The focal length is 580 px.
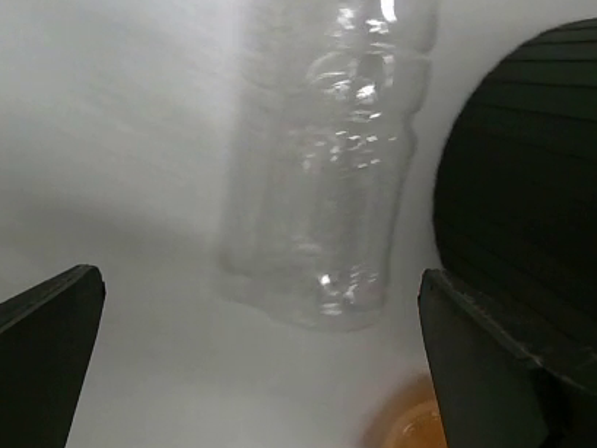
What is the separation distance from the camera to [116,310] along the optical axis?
0.272 meters

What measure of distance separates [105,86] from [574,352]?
210 mm

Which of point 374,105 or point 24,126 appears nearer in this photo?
point 24,126

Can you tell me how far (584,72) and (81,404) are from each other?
0.276 m

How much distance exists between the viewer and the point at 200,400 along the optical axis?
0.991 feet

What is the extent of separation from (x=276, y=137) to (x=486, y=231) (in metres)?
0.106

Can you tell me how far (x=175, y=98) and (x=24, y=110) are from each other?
0.207ft

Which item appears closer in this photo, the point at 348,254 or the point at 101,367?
the point at 101,367

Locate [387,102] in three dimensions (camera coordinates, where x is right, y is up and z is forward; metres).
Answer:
(0.044, 0.060, 0.283)

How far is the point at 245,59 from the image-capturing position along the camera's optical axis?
0.255 meters

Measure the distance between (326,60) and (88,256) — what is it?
0.467 ft

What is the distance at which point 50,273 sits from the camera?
10.10 inches

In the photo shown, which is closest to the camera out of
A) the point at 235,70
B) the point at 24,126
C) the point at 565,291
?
the point at 565,291

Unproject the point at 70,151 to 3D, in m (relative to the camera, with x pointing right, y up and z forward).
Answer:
(-0.098, 0.032, 0.243)

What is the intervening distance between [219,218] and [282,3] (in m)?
0.102

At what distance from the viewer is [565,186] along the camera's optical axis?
0.713 ft

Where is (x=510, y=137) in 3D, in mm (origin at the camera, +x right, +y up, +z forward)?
(93, 38, 255)

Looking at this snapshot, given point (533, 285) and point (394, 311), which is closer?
point (533, 285)

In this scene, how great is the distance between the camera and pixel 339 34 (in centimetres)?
26.4

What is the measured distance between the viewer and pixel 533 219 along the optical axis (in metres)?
0.232

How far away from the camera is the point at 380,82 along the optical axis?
27.8 centimetres

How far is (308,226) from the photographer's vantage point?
0.290 meters

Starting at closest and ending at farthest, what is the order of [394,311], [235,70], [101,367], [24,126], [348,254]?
1. [24,126]
2. [235,70]
3. [101,367]
4. [348,254]
5. [394,311]
